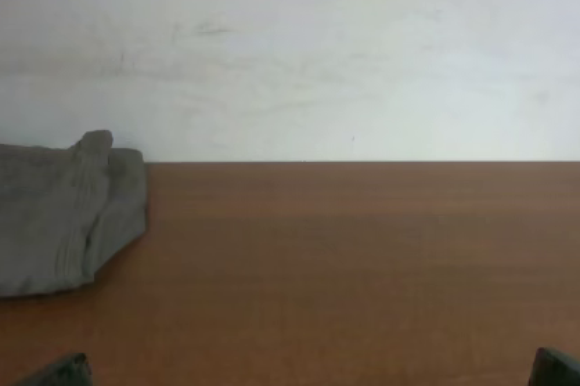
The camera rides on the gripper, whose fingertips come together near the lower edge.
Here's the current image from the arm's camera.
> From the fingertips, how far forward (along the gripper axis) is the grey cloth near (4, 219)? A rough figure will do.
To be level with the grey cloth near (4, 219), the gripper must still advance 0.30 m.
> Is it a move to the right to line the TCP up with the grey cloth near (4, 219)? Write 1 for yes and 0 for no.
0
